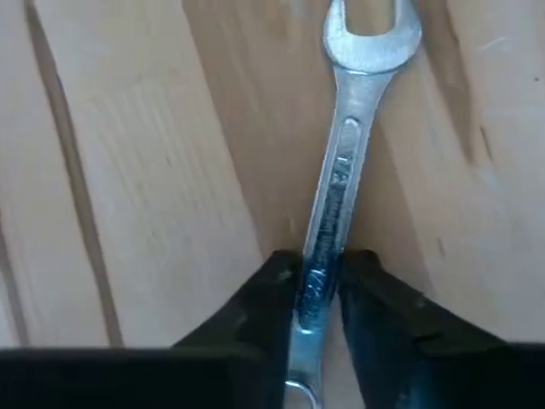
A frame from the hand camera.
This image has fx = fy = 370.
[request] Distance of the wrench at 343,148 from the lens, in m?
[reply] 0.087
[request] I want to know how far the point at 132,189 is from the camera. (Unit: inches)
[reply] 3.5
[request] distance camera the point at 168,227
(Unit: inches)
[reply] 3.5
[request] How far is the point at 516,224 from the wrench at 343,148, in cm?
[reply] 4.2
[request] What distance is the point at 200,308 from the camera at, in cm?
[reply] 9.2
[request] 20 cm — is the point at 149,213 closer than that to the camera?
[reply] Yes
